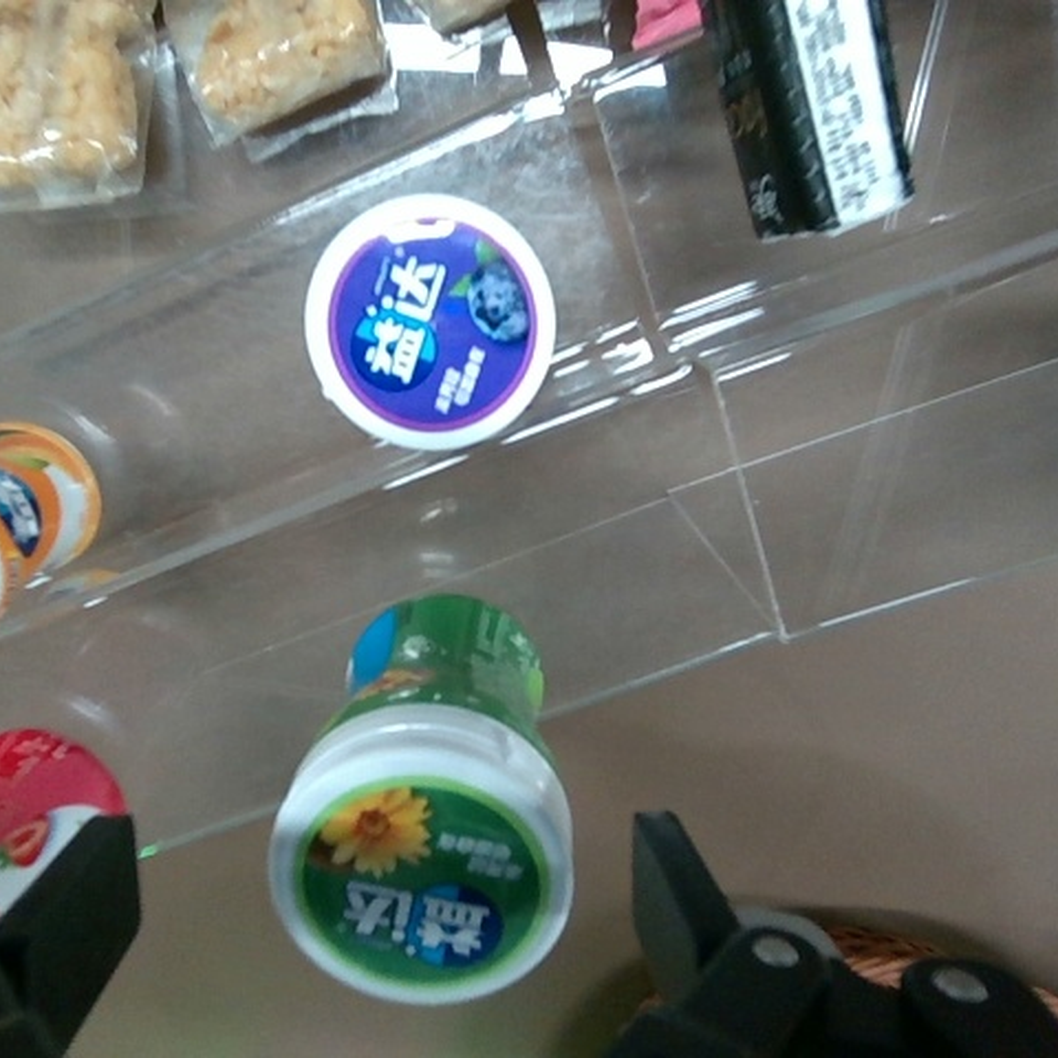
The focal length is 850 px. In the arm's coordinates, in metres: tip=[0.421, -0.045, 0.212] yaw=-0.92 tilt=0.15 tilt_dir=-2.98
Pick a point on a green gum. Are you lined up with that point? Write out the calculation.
Green gum: pixel (424, 851)
Where the gripper would land: (392, 822)
Gap right in the picture ≈ 0.006 m
Gap up in the picture ≈ -0.002 m
Picture right, in the arm's axes = (cos(yaw), sin(yaw)) = (cos(-0.92), sin(-0.92)) = (0.606, -0.796)
Picture up, in the arm's axes = (-sin(yaw), cos(yaw)) = (0.796, 0.606)
Move = gap right * picture right + gap up * picture up = 0.006 * (0.606, -0.796) + (-0.002) * (0.796, 0.606) = (0.002, -0.006) m
Target = tip + move = (0.421, -0.045) + (0.002, -0.006) = (0.423, -0.051) m
Distance to move = sqrt(0.002^2 + (-0.006)^2) = 0.006 m
Lined up (within 0.02 m)? 0.006 < 0.02, so yes
